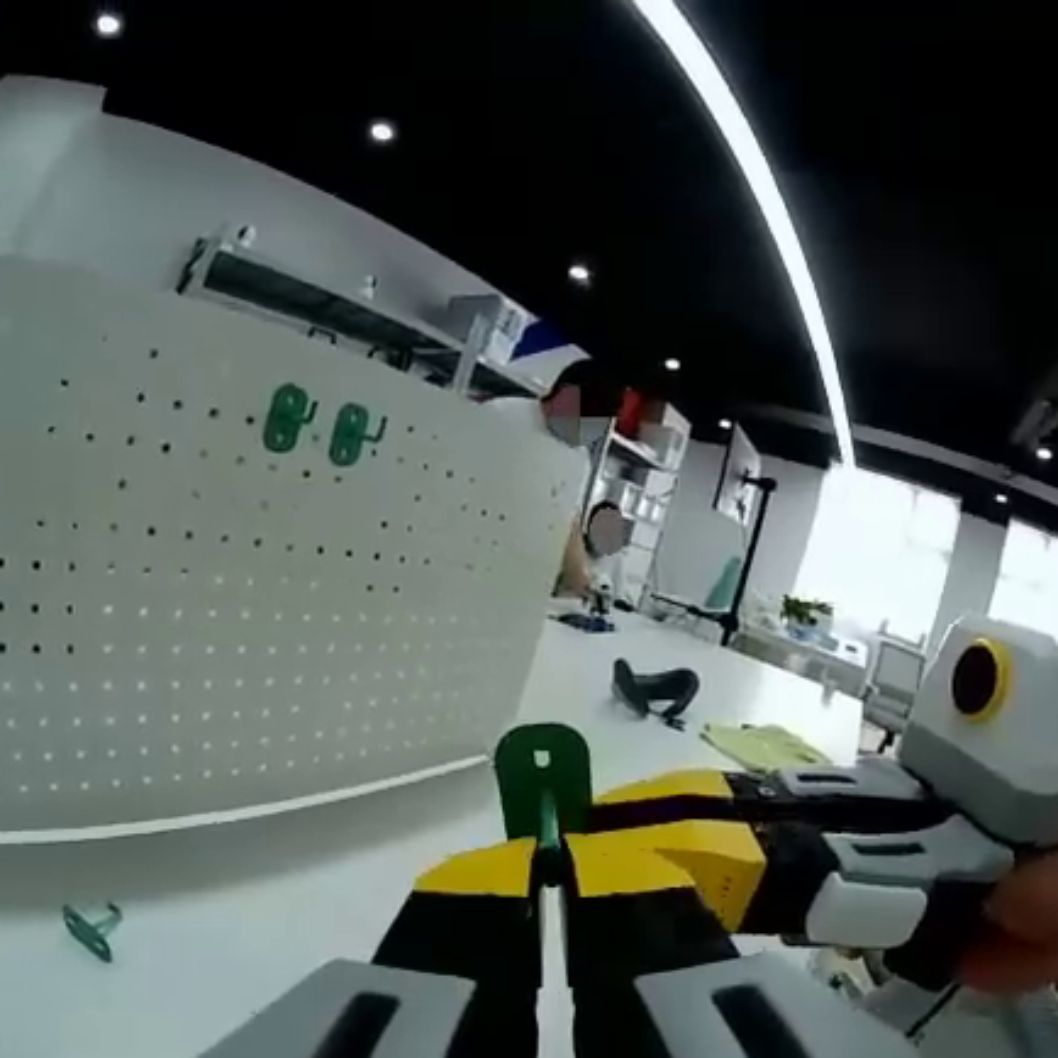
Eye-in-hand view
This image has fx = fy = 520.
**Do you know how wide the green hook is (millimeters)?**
The true width of the green hook is 25 millimeters.

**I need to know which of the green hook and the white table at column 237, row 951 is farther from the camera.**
From the camera's viewpoint, the farther of the green hook and the white table is the white table.

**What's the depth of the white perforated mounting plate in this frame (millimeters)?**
The depth of the white perforated mounting plate is 235 millimeters.

